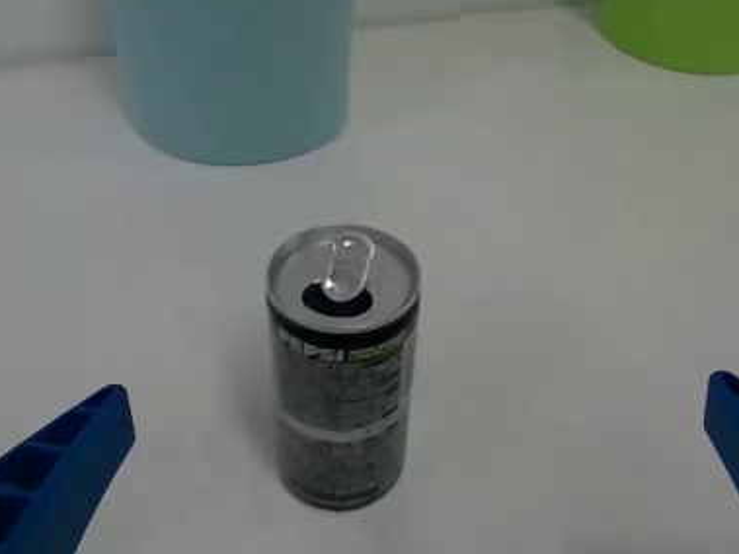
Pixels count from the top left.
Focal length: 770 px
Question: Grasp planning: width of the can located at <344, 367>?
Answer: 4.8 centimeters

